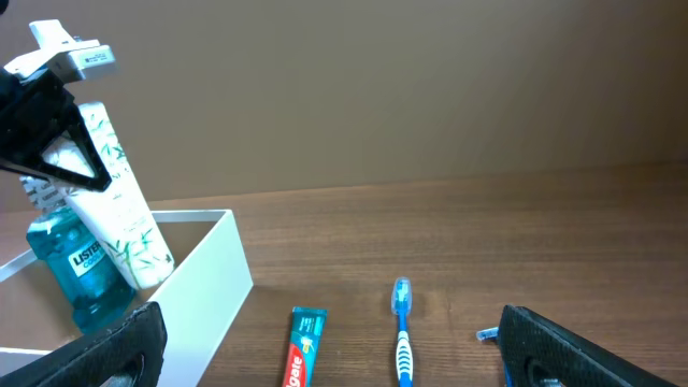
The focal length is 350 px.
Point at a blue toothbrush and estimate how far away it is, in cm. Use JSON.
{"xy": [402, 299], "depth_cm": 33.2}
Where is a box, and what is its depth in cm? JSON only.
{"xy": [199, 296], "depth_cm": 30.0}
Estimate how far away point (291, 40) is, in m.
0.525
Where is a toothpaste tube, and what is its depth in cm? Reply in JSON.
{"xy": [309, 317], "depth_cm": 33.6}
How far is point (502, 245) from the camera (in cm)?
42.0
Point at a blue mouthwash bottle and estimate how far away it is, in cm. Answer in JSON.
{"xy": [99, 291], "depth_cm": 34.7}
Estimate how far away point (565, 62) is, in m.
0.513
